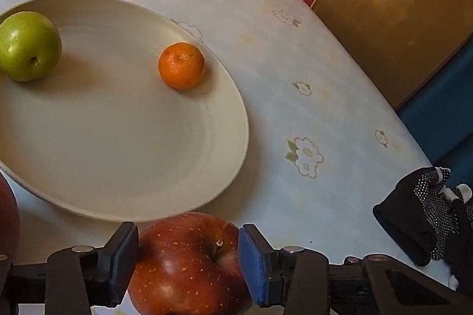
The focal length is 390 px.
Estimate the width of the small mandarin: is it above 2 centimeters? -> Yes.
With the small mandarin as reference, answer right or left: where is the cream plate at (110, 162) in the image? -> Left.
Pretend the robot grabs the cream plate at (110, 162) and brings it to the dark red apple at (189, 272). Does the gripper carry it left or right in the frame? -> Right.
Direction check: does moving the green apple at (27, 53) to the small mandarin mean going left or right in the image? -> Right.
